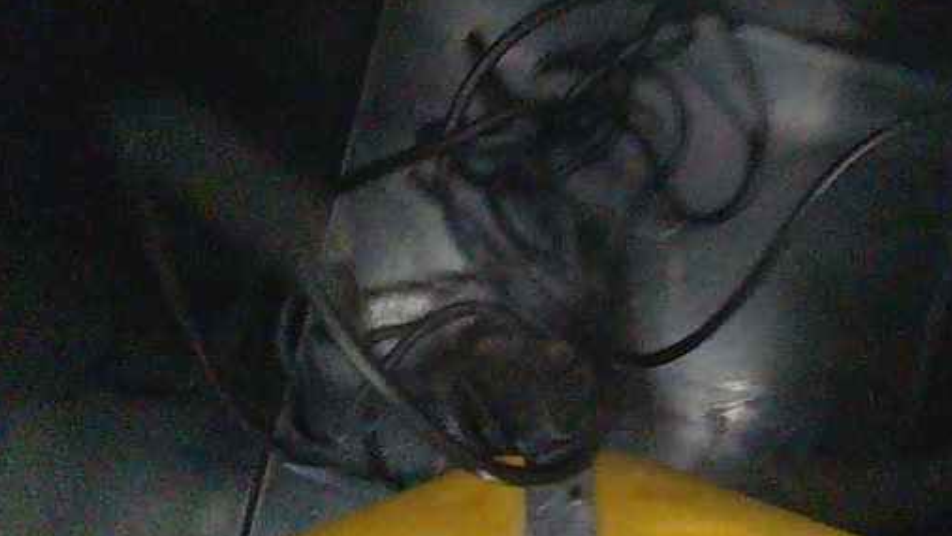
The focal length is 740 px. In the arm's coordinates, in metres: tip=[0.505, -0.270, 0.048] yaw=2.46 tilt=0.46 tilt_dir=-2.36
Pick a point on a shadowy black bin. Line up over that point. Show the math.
Shadowy black bin: pixel (856, 258)
Going straight down, the gripper lands at: (548, 442)
Gap right in the image ~ 0.048 m
Gap up in the image ~ 0.028 m
Image right, in the arm's axes = (cos(yaw), sin(yaw)) = (cos(2.46), sin(2.46)) = (-0.777, 0.630)
Image up, in the arm's axes = (-sin(yaw), cos(yaw)) = (-0.630, -0.777)
Move = gap right * image right + gap up * image up = 0.048 * (-0.777, 0.630) + 0.028 * (-0.630, -0.777) = (-0.055, 0.008) m
New position = tip + move = (0.505, -0.270) + (-0.055, 0.008) = (0.450, -0.262) m
Distance to move = sqrt((-0.055)**2 + 0.008**2) = 0.056 m
Lined up to begin with (within 0.02 m)? 0.056 >= 0.02, so no
